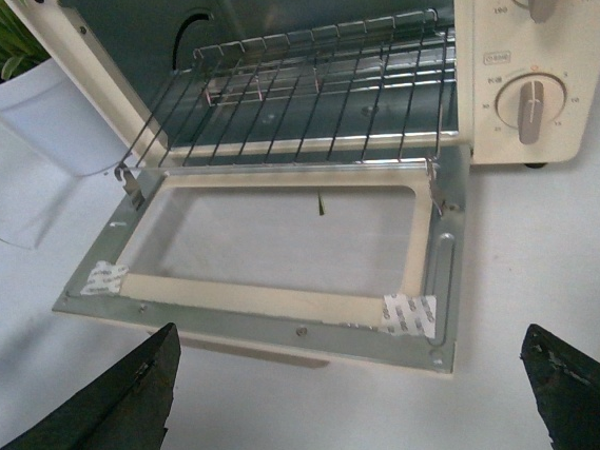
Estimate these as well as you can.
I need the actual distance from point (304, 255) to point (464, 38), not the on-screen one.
Roughly 17.6 centimetres
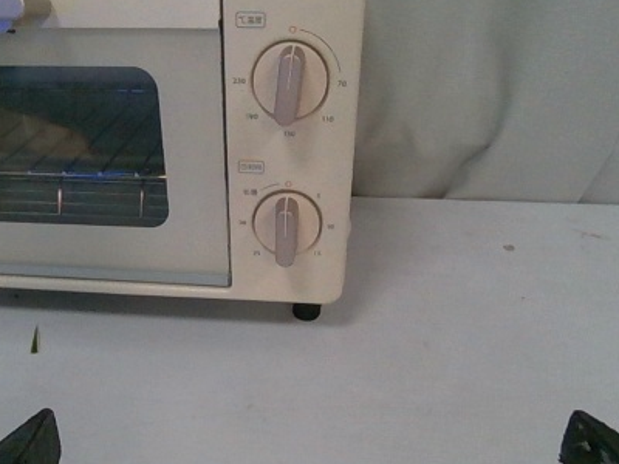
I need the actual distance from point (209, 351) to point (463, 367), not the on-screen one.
Roughly 14.7 centimetres
